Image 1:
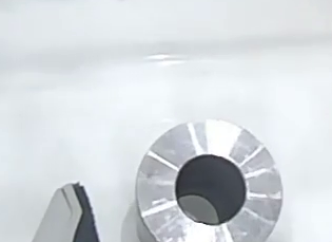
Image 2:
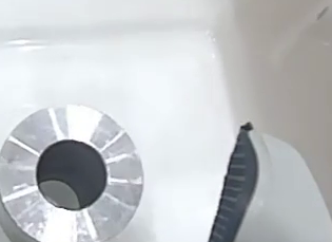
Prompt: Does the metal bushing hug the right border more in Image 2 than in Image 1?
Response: no

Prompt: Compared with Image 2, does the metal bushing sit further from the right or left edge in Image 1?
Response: left

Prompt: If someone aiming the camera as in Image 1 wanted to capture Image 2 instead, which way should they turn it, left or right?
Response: right

